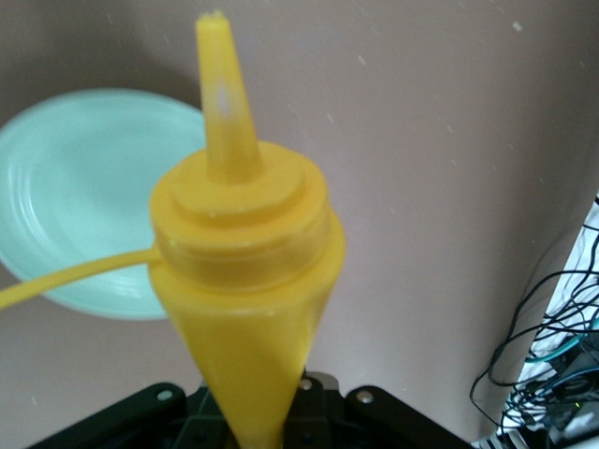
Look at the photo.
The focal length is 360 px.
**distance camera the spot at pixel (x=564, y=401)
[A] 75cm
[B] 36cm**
A

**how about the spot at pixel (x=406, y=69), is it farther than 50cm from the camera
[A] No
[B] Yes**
A

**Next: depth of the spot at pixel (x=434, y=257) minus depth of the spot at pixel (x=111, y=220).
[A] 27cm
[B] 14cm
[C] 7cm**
B

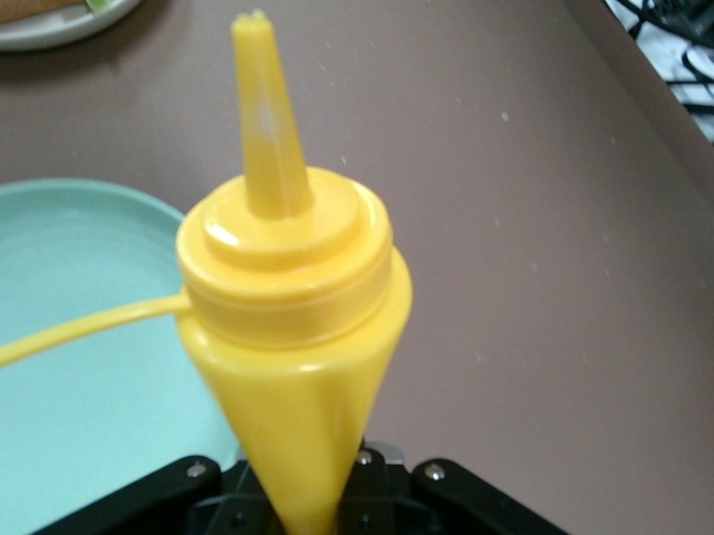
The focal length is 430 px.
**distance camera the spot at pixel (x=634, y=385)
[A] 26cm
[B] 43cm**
A

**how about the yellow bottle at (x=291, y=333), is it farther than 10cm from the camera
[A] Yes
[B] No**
B

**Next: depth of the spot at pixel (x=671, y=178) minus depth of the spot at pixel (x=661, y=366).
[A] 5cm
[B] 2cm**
A

